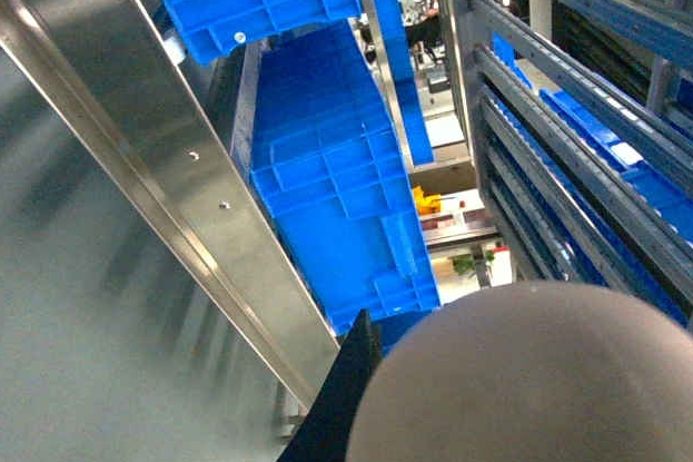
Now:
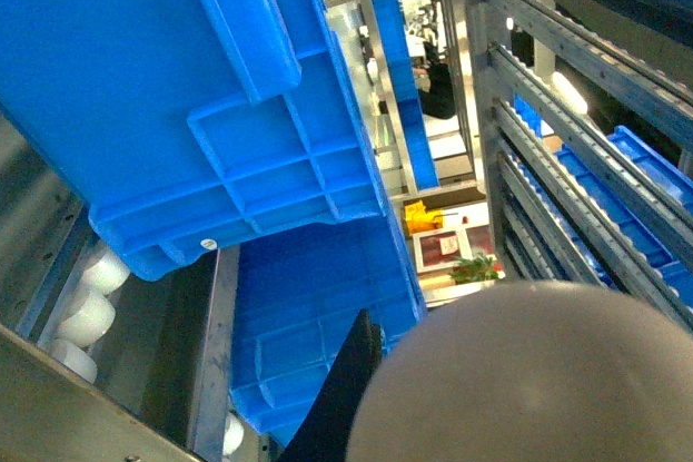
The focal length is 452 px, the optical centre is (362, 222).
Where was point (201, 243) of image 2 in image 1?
[235, 36]
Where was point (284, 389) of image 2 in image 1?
[290, 176]
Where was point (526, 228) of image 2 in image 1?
[506, 166]
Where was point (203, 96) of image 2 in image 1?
out of view
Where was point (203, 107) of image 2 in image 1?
out of view
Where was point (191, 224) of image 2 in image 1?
[230, 14]
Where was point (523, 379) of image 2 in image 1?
on the gripper
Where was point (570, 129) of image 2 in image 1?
[532, 49]
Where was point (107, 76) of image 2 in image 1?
out of view
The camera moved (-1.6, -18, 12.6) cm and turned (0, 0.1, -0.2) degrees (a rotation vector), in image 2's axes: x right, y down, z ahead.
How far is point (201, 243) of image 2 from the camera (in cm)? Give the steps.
Same point in image 1: (235, 36)
Lens distortion: small
Corrected for the turn = (235, 36) rotated by (0, -0.1, 0.2) degrees = (235, 35)
Parallax in y = 35 − 243 = -208 px
Pixels from centre = 35 − 222 = -187 px
Depth = (focal length × move down − pixels from centre × move ahead) / parallax = (452 × (-18) − (-187) × 12.6) / (-208) = (-8136 − (-2356.2)) / (-208) = -5779.8 / (-208) = 27.8 cm
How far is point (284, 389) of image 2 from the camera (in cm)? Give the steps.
Same point in image 1: (290, 176)
Lens distortion: small
Corrected for the turn = (290, 176) rotated by (0, -0.1, 0.2) degrees = (289, 176)
Parallax in y = 176 − 389 = -213 px
Pixels from centre = 176 − 222 = -46 px
Depth = (focal length × move down − pixels from centre × move ahead) / parallax = (452 × (-18) − (-46) × 12.6) / (-213) = (-8136 − (-579.6)) / (-213) = -7556.4 / (-213) = 35.5 cm
